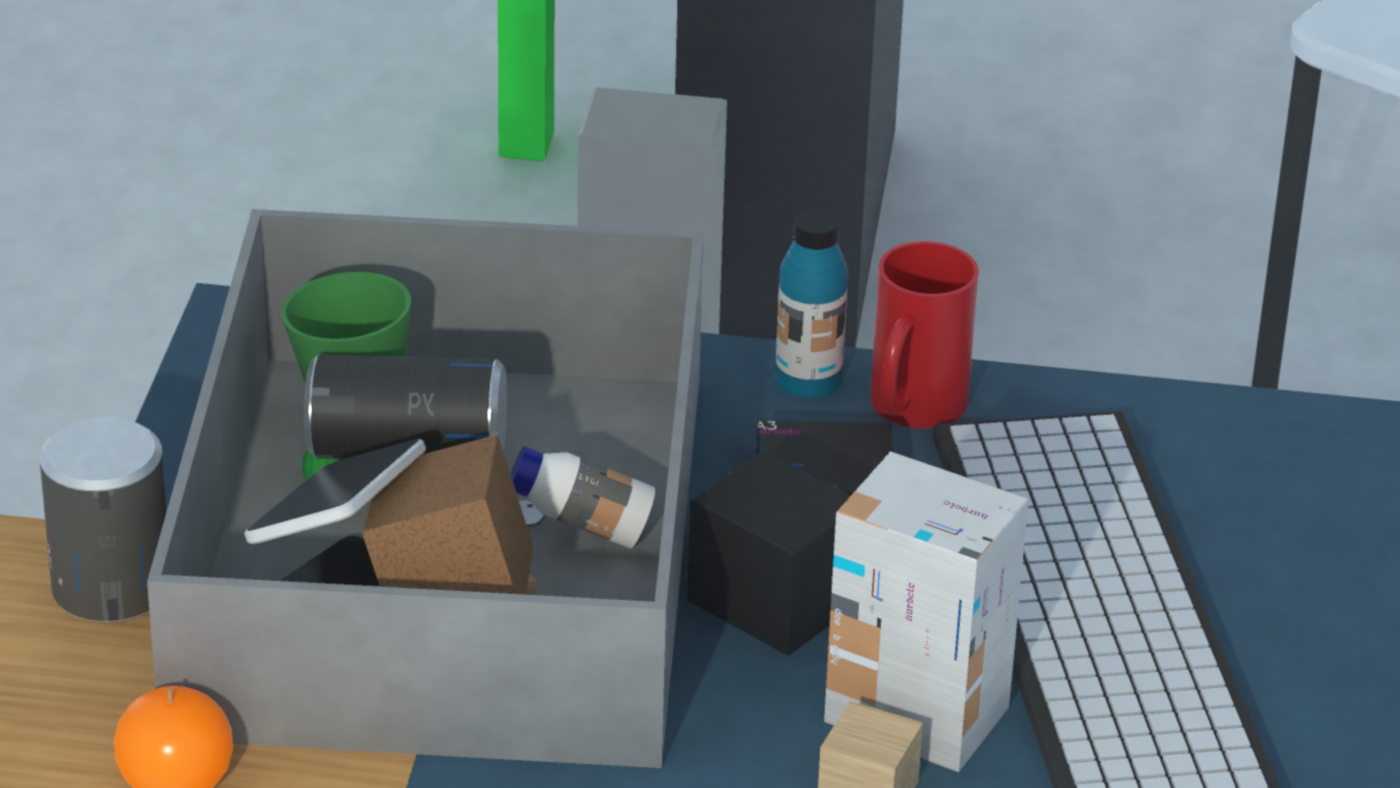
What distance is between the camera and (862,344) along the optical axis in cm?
415.5

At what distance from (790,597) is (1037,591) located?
169 mm

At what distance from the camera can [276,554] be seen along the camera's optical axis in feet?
7.95

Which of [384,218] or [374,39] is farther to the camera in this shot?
[374,39]

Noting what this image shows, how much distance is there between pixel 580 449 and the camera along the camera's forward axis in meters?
2.52

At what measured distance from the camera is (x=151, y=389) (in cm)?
257.2

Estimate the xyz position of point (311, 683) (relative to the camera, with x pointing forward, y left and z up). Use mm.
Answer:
(2246, 228, -170)

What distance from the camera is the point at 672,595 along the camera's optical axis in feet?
7.54

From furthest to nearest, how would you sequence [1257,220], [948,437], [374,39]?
[374,39] → [1257,220] → [948,437]

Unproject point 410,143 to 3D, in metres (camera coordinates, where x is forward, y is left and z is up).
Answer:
(4.469, 0.338, 0.293)

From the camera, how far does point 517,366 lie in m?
2.59

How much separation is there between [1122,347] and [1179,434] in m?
1.61

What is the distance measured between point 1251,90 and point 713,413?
2.19 m

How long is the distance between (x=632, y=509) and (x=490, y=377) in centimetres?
12.2

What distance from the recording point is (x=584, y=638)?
7.267 ft

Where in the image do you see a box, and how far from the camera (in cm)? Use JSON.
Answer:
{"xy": [451, 524], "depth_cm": 223.7}

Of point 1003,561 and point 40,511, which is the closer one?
point 1003,561

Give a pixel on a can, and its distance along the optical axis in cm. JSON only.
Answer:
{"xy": [401, 403], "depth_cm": 239.5}

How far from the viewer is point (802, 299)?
99.98 inches
